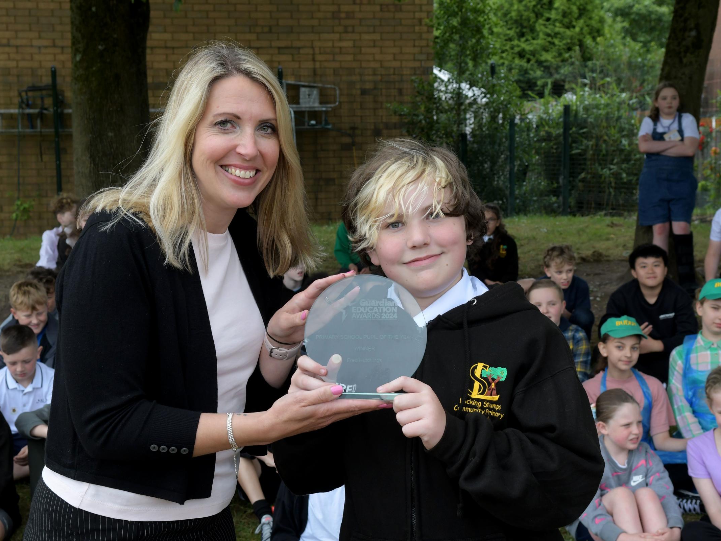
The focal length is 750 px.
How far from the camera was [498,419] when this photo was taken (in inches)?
66.2

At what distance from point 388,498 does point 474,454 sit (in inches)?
10.4

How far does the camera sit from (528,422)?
5.36 ft

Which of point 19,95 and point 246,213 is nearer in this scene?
point 246,213

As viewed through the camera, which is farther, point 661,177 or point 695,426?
point 661,177

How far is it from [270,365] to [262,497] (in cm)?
276

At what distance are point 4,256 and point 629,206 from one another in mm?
10181

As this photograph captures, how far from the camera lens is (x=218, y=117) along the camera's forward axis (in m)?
1.89

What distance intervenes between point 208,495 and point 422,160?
3.25 ft

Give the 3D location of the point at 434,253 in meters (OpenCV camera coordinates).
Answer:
(0.17, -0.04, 1.76)

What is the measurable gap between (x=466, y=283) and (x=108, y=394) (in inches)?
34.8

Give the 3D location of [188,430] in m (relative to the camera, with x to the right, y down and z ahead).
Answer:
(-0.39, 0.36, 1.69)

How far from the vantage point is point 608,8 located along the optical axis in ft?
103

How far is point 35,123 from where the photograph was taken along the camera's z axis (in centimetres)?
1201

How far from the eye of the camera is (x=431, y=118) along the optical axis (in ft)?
39.3

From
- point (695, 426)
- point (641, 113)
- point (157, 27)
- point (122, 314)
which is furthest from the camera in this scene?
point (641, 113)

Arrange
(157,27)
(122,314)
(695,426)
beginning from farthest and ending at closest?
(157,27) → (695,426) → (122,314)

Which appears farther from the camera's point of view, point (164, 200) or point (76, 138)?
point (76, 138)

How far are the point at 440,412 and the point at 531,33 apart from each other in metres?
29.1

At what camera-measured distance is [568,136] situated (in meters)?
13.3

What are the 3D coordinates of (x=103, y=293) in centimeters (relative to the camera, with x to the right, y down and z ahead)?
(-58, 5, 170)

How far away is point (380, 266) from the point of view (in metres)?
1.99

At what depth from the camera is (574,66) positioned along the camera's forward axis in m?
17.8
